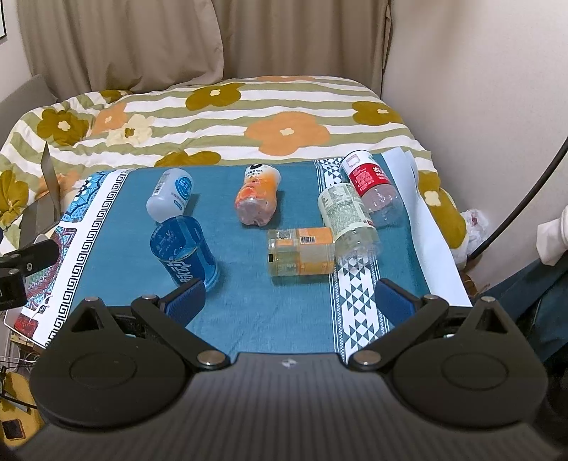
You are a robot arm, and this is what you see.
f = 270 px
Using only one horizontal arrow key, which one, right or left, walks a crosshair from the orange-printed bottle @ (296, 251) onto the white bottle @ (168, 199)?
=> left
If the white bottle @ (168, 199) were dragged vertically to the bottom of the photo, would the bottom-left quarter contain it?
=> yes
